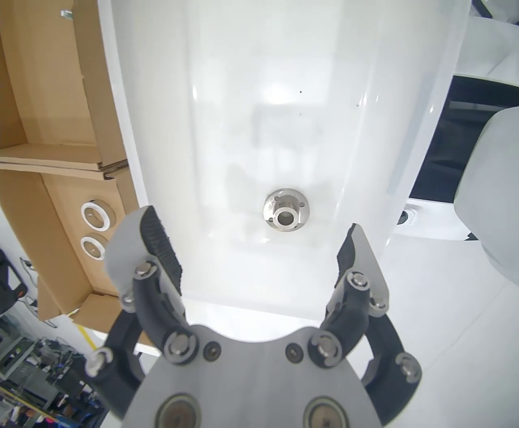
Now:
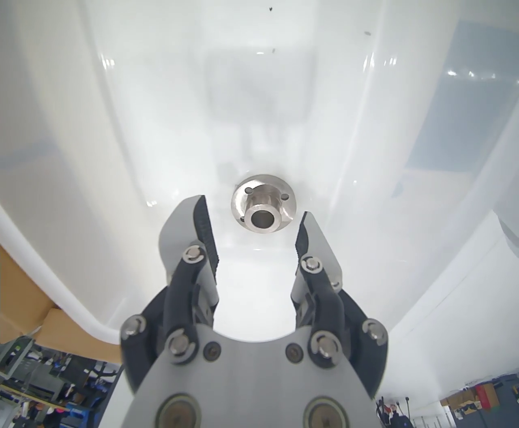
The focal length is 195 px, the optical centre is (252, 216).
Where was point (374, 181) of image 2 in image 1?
[366, 196]
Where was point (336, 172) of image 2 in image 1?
[338, 188]
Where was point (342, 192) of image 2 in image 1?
[343, 204]
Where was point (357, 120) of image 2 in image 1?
[352, 154]
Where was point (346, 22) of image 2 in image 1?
[344, 97]
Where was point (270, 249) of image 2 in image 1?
[287, 247]
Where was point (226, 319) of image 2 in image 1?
[242, 313]
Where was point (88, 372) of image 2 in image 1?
[83, 385]
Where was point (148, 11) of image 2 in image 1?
[227, 84]
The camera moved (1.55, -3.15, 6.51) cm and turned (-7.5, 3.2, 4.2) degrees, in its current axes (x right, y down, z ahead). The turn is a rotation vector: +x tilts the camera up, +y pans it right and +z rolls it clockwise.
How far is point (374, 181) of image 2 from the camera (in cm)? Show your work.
Match in image 1: (366, 196)
Lens distortion: small
Without the rotation = (366, 196) rotated by (7.5, -3.2, -4.2) degrees = (352, 163)
Disparity in x = 352 − 374 = -22 px
Pixels from centre = 352 − 252 = 100 px
Depth = (focal length × move right − pixels from centre × move ahead) / disparity = (195 × 1.55 − 100 × 6.51) / (-22) = (302.25 − 651) / (-22) = -348.75 / (-22) = 15.9 cm
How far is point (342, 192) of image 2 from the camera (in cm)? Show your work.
Match in image 1: (343, 204)
Lens distortion: small
Without the rotation = (343, 204) rotated by (7.5, -3.2, -4.2) degrees = (330, 172)
Disparity in y = 172 − 192 = -20 px
Pixels from centre = 172 − 216 = -44 px
Depth = (focal length × move down − pixels from centre × move ahead) / disparity = (195 × (-3.15) − (-44) × 6.51) / (-20) = (-614.25 − (-286.44)) / (-20) = -327.81 / (-20) = 16.4 cm
